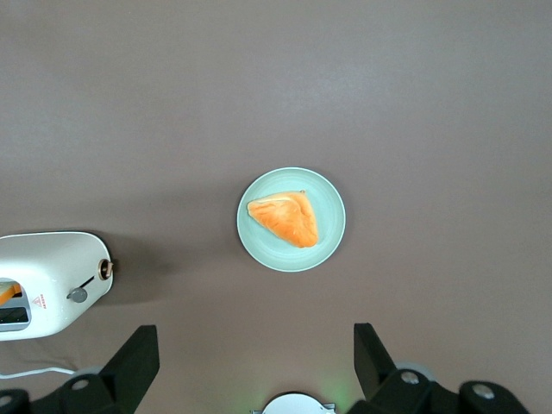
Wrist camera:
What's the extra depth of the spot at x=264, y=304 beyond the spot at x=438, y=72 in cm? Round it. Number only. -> 9
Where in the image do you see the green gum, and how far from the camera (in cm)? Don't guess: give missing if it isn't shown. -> missing
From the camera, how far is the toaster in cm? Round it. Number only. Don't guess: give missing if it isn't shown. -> 49
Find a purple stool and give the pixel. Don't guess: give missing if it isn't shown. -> missing
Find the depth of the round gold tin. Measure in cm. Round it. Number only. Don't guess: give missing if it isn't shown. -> missing
